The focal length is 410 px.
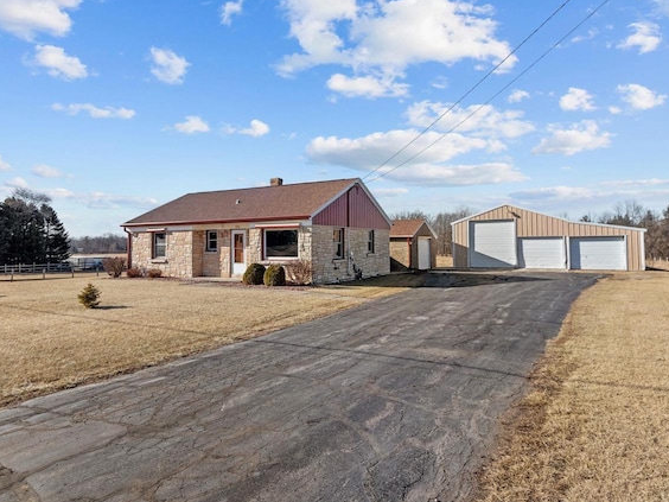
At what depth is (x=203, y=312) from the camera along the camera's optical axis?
10.6m

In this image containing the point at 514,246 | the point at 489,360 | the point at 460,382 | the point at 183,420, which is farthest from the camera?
the point at 514,246

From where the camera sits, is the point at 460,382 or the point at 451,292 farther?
the point at 451,292

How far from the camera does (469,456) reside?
11.1 feet

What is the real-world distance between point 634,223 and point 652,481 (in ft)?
245

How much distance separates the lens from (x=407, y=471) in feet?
10.5

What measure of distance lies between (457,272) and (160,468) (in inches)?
934

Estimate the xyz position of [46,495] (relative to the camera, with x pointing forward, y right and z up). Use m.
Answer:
(3.00, -2.05, -1.74)

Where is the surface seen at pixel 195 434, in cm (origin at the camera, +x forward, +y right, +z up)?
(392, -131, -174)

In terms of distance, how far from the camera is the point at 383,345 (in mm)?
7198

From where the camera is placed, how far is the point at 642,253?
81.6ft

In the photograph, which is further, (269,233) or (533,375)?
(269,233)

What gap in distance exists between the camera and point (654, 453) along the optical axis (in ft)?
10.6

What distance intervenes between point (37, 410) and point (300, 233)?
43.7ft

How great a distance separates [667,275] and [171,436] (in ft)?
88.9

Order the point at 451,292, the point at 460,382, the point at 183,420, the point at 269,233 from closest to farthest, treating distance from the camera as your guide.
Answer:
the point at 183,420 → the point at 460,382 → the point at 451,292 → the point at 269,233

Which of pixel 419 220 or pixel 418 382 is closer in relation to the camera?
pixel 418 382

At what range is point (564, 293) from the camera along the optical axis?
1409 centimetres

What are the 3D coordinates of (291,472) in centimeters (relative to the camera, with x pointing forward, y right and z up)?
(321, -33, -173)

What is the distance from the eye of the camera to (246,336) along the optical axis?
319 inches

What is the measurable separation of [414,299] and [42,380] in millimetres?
9885

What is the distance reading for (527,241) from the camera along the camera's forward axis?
27.7 m

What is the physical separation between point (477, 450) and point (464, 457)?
192 mm
